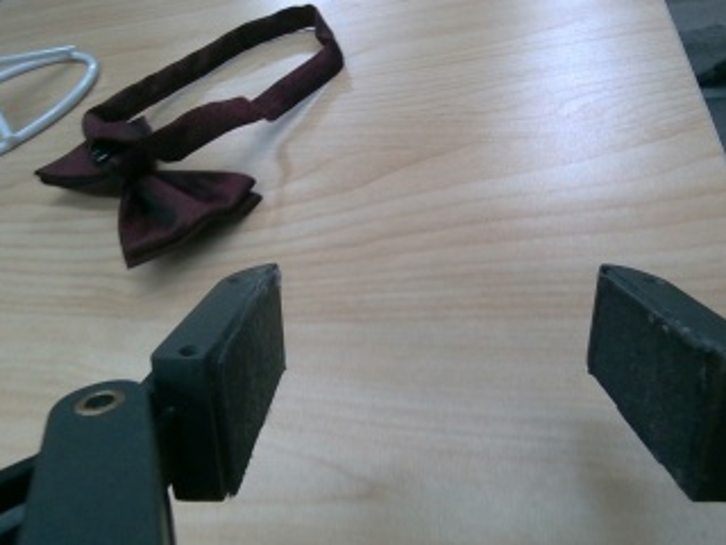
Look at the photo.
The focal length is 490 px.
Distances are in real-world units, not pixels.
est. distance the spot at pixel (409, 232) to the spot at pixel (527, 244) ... 4.1 centimeters
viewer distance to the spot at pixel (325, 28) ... 28.5 centimeters
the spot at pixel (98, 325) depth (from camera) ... 18.9 centimeters
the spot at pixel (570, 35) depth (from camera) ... 22.8 centimeters
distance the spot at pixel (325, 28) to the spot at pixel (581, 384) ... 24.6 centimeters
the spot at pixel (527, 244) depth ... 15.8 centimeters
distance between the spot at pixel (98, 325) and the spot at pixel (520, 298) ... 15.1 centimeters
